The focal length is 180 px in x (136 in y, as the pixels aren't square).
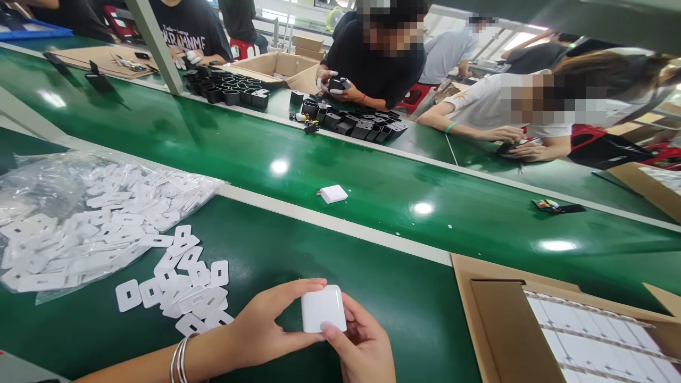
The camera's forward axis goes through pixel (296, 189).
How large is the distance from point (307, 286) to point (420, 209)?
42.8cm

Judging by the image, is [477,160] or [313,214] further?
[477,160]

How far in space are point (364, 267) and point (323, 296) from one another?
17.1cm

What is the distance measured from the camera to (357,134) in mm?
652

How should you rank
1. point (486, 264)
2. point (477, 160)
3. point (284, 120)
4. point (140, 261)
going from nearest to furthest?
point (140, 261)
point (486, 264)
point (284, 120)
point (477, 160)

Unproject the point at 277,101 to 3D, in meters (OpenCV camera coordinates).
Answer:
(-0.091, -0.572, 0.862)

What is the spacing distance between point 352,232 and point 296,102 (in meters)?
0.757

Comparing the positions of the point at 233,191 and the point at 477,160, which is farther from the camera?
the point at 477,160

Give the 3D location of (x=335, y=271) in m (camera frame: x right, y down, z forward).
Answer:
(0.075, 0.208, 0.336)

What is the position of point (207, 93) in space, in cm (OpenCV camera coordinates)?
(-33.2, -47.4, 65.6)

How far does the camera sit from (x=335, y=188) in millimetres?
440

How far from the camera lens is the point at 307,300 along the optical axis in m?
0.212

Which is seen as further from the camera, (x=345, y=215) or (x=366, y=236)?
(x=345, y=215)

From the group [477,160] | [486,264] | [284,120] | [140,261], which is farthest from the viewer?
[477,160]

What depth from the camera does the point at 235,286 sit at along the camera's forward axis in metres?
0.297

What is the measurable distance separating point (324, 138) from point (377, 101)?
414 millimetres

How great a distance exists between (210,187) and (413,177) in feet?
2.007

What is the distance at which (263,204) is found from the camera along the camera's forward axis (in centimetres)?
40.0

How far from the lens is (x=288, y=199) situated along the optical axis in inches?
17.64

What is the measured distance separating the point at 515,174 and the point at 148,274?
48.19 inches

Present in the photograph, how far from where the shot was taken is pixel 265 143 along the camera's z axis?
2.206 ft

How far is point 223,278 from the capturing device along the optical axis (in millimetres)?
297

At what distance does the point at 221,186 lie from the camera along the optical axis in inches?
16.44
